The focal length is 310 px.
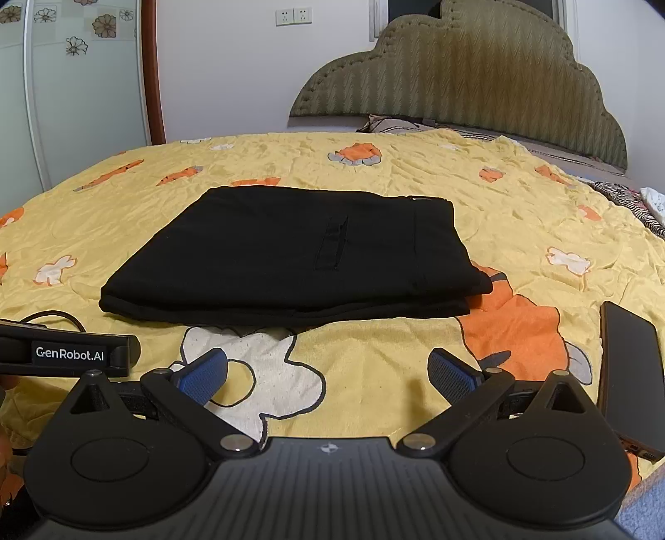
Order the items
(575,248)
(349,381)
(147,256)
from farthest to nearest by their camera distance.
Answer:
(575,248), (147,256), (349,381)

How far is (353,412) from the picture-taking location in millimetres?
148

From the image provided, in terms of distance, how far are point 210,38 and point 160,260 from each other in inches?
61.28

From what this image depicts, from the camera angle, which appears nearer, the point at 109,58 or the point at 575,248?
the point at 575,248

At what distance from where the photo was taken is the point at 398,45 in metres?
1.103

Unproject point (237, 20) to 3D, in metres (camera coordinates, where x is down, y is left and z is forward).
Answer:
(-1.259, 0.445, 1.074)

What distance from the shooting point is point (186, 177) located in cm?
48.4

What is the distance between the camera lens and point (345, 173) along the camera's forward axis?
1.536 ft

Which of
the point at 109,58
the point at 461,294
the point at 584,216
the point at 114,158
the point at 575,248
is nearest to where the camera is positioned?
the point at 461,294

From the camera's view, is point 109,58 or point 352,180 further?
point 109,58

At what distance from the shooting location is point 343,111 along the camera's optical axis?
1.311 meters

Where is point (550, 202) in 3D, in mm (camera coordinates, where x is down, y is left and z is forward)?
(-125, -364, 407)

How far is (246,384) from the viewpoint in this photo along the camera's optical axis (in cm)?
16.1

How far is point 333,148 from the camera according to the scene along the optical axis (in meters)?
0.625

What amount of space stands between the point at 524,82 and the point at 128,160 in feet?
5.701

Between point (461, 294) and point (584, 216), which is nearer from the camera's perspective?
point (461, 294)

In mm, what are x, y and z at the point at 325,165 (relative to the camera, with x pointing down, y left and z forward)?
(-189, 6, 500)

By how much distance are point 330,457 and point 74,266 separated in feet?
1.157

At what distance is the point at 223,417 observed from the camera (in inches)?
5.64

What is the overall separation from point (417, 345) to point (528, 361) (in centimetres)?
7.8

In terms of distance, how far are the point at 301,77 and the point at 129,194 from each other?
1.171 m

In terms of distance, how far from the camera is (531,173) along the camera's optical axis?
0.621 m

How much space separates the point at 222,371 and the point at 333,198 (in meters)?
0.224
